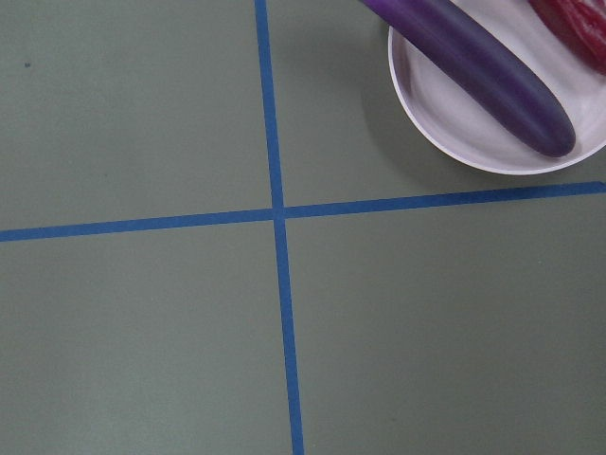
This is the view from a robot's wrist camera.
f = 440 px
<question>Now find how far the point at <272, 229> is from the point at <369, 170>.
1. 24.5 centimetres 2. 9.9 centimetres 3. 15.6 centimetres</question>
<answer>2</answer>
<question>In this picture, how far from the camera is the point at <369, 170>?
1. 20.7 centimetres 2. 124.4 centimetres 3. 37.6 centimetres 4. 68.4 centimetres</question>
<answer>3</answer>
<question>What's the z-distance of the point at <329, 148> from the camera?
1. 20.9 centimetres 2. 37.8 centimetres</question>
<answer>2</answer>
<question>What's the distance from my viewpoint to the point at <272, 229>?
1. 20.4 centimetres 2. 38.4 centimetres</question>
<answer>2</answer>
